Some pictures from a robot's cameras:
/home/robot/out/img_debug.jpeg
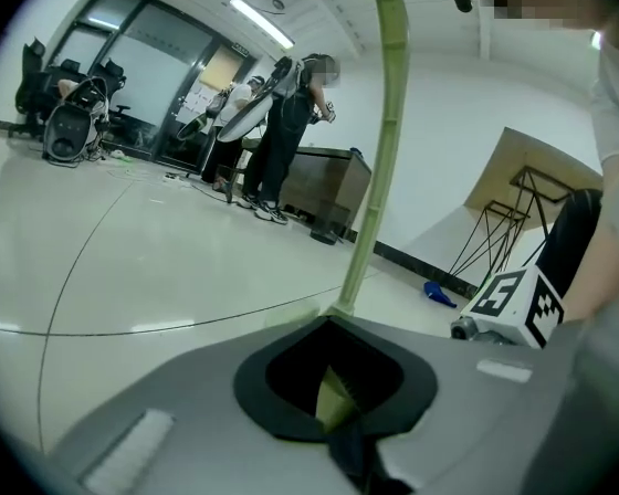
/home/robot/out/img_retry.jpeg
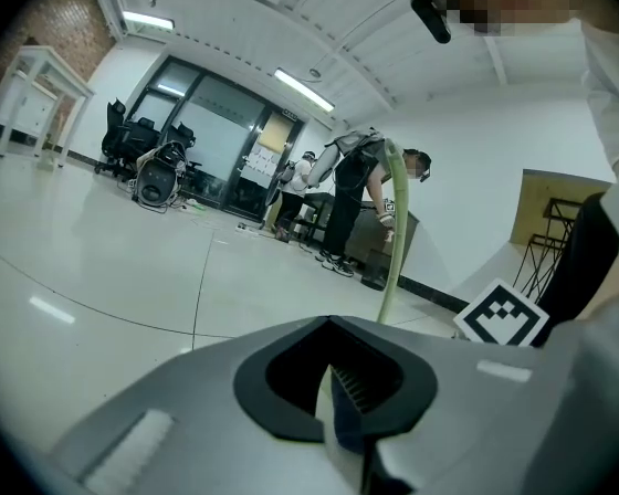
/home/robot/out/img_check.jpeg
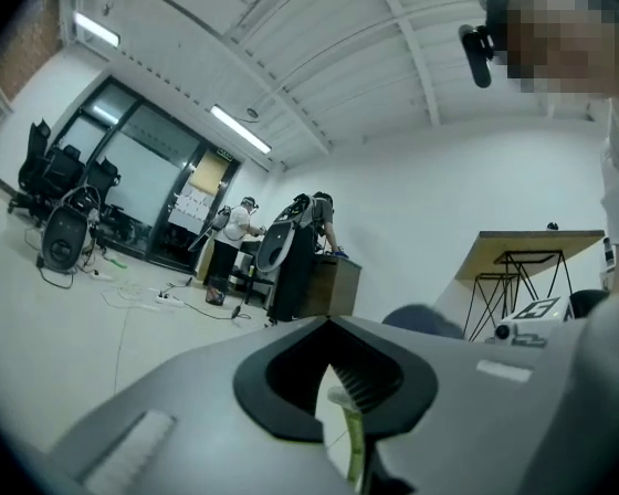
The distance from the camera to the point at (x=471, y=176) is 115.6 cm.
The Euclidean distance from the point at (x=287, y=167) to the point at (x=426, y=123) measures 289.4 cm.
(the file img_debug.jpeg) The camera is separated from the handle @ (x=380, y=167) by 10.5 cm.
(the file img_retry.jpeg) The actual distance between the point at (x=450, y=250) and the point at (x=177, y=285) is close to 182.7 cm.
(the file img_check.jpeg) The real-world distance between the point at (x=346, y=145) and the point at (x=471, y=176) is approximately 198.6 cm.
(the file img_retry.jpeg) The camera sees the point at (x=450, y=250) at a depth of 122.9 cm.
